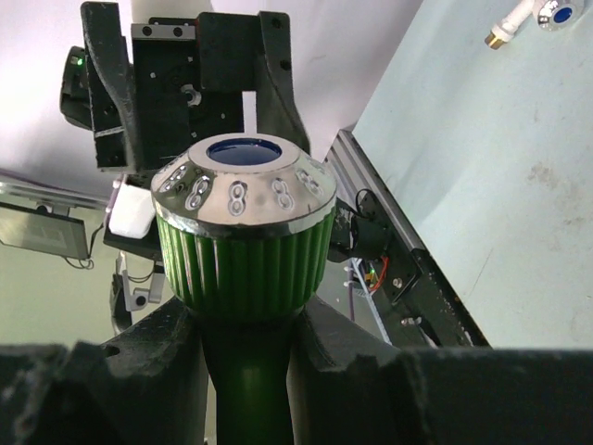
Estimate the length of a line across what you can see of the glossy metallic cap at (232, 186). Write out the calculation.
True span ≈ 3.6 cm
Edges: (151, 186), (335, 186)
Span in pixels = 335 - 151 = 184 px
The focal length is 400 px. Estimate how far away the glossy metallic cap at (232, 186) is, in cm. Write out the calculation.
Depth = focal length · true span / span in pixels = 400 · 3.6 / 184 = 7.8 cm
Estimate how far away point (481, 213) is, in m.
0.478
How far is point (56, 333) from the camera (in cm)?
150.4
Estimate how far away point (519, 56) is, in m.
0.466
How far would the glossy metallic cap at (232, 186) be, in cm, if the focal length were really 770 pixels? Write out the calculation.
Depth = focal length · true span / span in pixels = 770 · 3.6 / 184 = 15.1 cm
